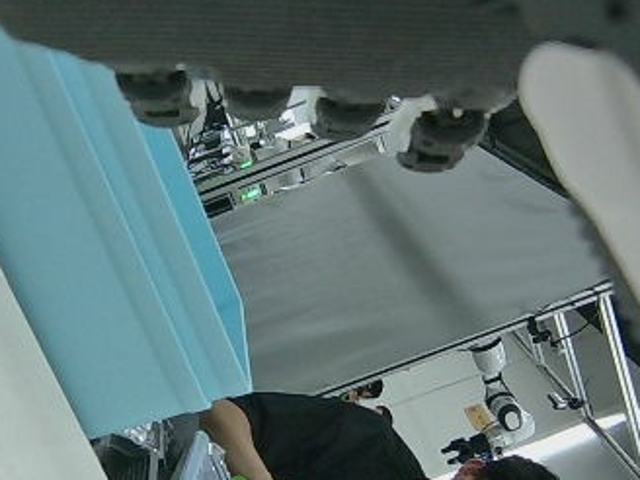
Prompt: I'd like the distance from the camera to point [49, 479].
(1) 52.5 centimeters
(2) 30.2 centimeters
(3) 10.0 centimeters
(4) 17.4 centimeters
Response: 1

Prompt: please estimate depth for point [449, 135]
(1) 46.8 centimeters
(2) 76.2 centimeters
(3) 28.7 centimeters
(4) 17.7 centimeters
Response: 4

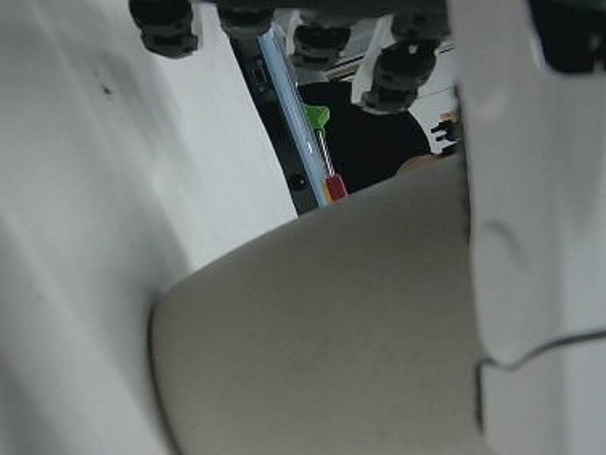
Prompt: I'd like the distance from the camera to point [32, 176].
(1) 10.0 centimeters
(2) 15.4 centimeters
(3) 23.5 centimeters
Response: 2

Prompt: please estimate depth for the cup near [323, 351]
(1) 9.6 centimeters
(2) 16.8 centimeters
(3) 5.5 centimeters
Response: 2

